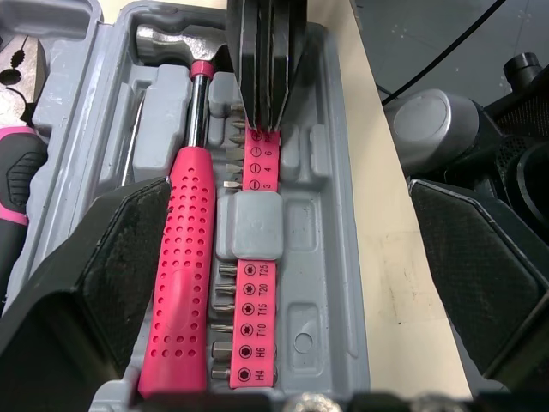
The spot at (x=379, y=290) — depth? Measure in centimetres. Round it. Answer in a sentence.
From the lens, the spot at (x=379, y=290) is about 15 centimetres away.
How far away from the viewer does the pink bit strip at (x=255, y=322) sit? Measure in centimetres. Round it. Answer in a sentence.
The pink bit strip at (x=255, y=322) is at a depth of 12 centimetres.
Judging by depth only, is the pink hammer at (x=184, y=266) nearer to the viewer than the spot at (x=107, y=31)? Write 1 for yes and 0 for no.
1
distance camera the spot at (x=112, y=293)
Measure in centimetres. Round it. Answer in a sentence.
Along the camera's viewing axis, the spot at (x=112, y=293) is 6 centimetres out.
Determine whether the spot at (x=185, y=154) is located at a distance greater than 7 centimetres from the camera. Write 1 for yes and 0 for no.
1
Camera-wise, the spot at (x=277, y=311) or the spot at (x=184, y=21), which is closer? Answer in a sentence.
Between the spot at (x=184, y=21) and the spot at (x=277, y=311), the nearer to the camera turns out to be the spot at (x=277, y=311).
